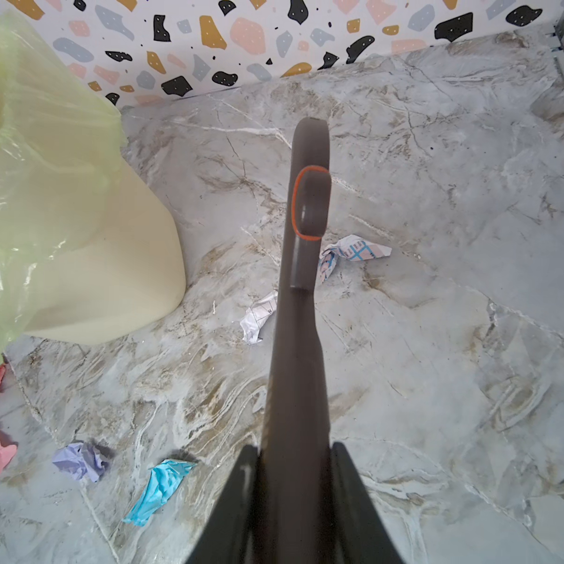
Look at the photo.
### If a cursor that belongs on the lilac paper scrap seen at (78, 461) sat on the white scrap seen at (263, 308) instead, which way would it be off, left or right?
Right.

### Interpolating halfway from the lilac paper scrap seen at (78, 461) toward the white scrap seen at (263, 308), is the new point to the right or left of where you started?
Right.

